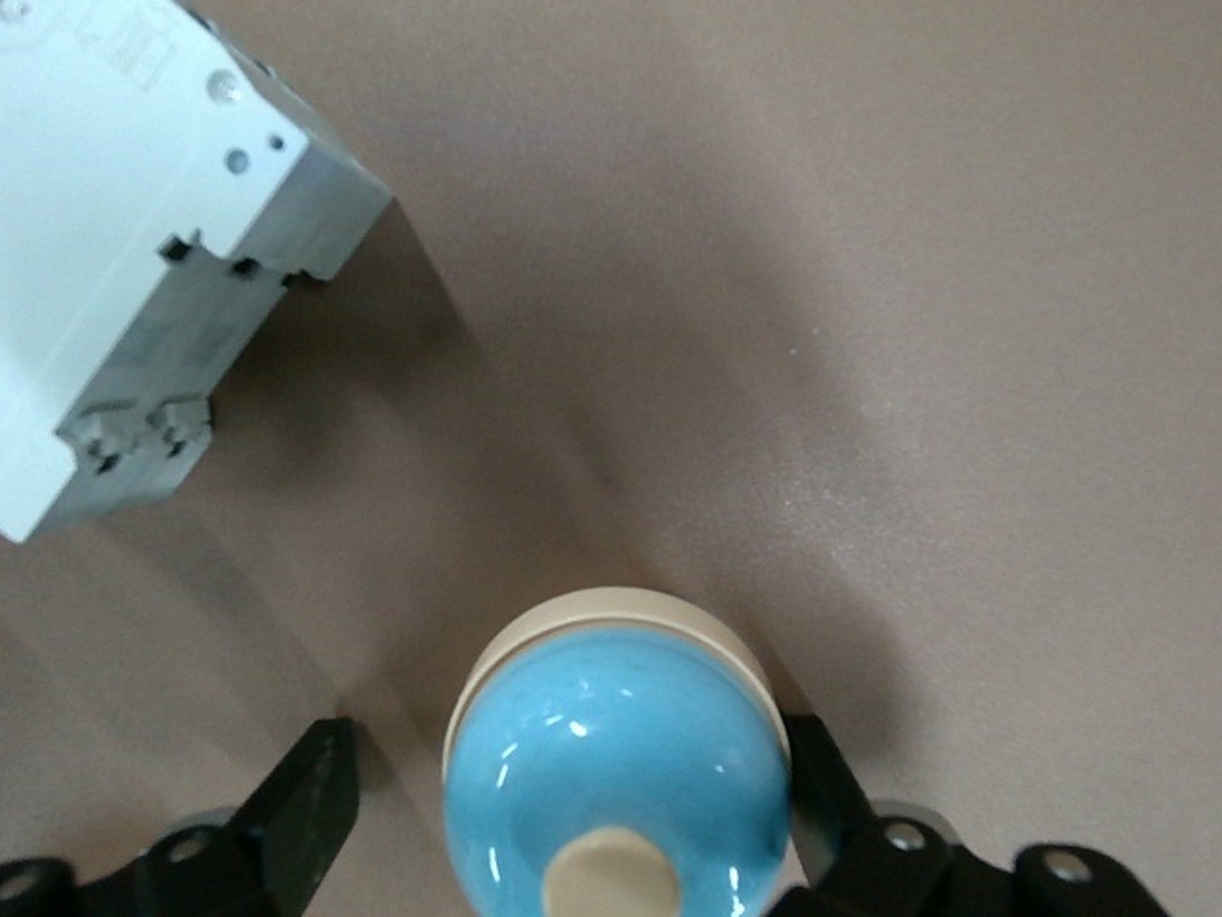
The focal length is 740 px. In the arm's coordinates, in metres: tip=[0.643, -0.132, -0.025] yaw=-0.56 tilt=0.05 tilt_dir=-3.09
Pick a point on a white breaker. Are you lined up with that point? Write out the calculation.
White breaker: at (134, 247)
Going straight down, the gripper lands at: (566, 730)
Offset right in the picture ~ -0.052 m
Offset up in the picture ~ 0.097 m
Picture right, in the arm's axes = (cos(yaw), sin(yaw)) = (cos(-0.56), sin(-0.56)) = (0.847, -0.531)
Picture up, in the arm's axes = (-sin(yaw), cos(yaw)) = (0.531, 0.847)
Move = offset right * picture right + offset up * picture up = -0.052 * (0.847, -0.531) + 0.097 * (0.531, 0.847) = (0.007, 0.110) m
Target = tip + move = (0.643, -0.132) + (0.007, 0.110) = (0.650, -0.022) m
Length of the move = sqrt(0.007**2 + 0.110**2) = 0.110 m
Lined up (within 0.02 m)? 0.110 >= 0.02, so no
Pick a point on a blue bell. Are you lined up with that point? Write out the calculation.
Blue bell: at (621, 753)
Going straight down, the gripper lands at: (566, 730)
Offset right in the picture ~ 0.013 m
Offset up in the picture ~ 0.024 m (as if seen from straight overhead; perspective puts the point's pixel below the landing spot)
Picture right, in the arm's axes = (cos(yaw), sin(yaw)) = (cos(-0.56), sin(-0.56)) = (0.847, -0.531)
Picture up, in the arm's axes = (-sin(yaw), cos(yaw)) = (0.531, 0.847)
Move = offset right * picture right + offset up * picture up = 0.013 * (0.847, -0.531) + 0.024 * (0.531, 0.847) = (0.024, 0.013) m
Target = tip + move = (0.643, -0.132) + (0.024, 0.013) = (0.667, -0.119) m
Length of the move = sqrt(0.024**2 + 0.013**2) = 0.027 m
Lined up (within 0.02 m)? 0.027 >= 0.02, so no
